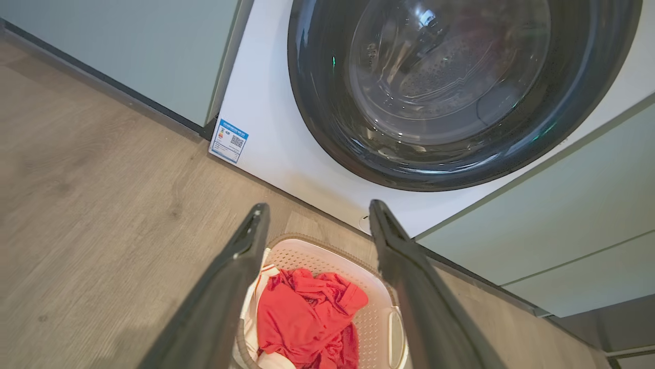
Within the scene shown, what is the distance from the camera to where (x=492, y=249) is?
2.408 ft

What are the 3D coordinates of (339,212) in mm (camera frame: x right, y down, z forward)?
(35, 102, 708)

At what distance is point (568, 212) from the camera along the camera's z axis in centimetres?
58.5

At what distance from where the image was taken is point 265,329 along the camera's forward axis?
1.438 ft

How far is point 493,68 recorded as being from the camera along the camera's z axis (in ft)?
1.307

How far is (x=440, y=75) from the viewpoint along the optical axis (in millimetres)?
427

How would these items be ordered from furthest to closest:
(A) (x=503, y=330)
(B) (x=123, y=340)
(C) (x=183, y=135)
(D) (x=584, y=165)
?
1. (A) (x=503, y=330)
2. (C) (x=183, y=135)
3. (D) (x=584, y=165)
4. (B) (x=123, y=340)

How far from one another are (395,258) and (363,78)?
16.82 inches

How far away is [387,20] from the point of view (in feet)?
1.261

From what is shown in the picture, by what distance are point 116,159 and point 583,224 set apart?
1130mm

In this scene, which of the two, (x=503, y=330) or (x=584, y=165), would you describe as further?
(x=503, y=330)

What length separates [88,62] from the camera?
1.722ft

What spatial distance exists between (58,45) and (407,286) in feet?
2.650

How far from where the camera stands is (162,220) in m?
0.515

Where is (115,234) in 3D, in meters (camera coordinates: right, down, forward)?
(-0.395, 0.109, 0.457)

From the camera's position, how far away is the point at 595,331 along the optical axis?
1.210 m

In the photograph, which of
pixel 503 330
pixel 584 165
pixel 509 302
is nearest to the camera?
pixel 584 165

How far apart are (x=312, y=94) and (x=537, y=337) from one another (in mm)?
1264

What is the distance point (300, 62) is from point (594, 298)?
4.253 ft

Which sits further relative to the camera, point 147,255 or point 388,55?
point 147,255

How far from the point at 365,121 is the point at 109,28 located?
523mm

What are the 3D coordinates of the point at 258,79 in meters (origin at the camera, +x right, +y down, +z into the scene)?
(-0.128, -0.183, 0.469)

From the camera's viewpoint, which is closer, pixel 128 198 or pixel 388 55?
pixel 388 55
